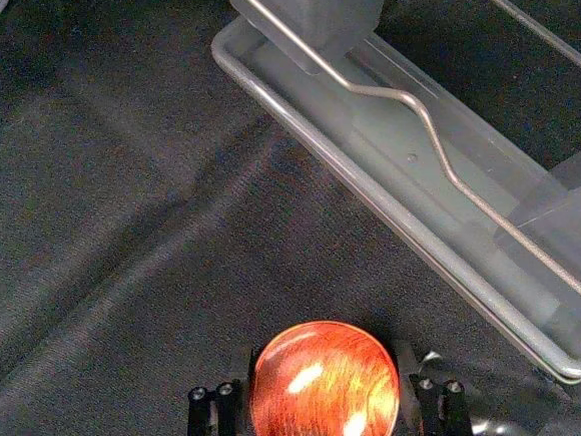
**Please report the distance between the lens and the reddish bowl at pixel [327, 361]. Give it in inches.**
5.9 inches

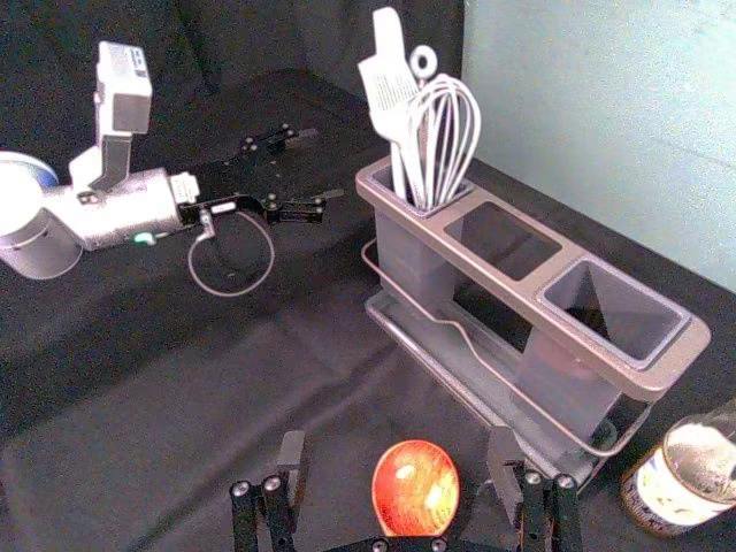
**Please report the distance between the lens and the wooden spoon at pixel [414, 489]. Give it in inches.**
12.8 inches

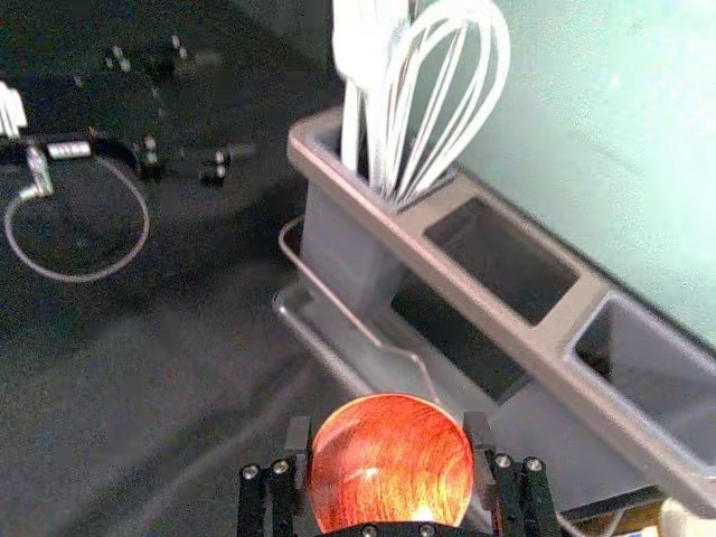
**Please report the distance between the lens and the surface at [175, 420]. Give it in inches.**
11.0 inches

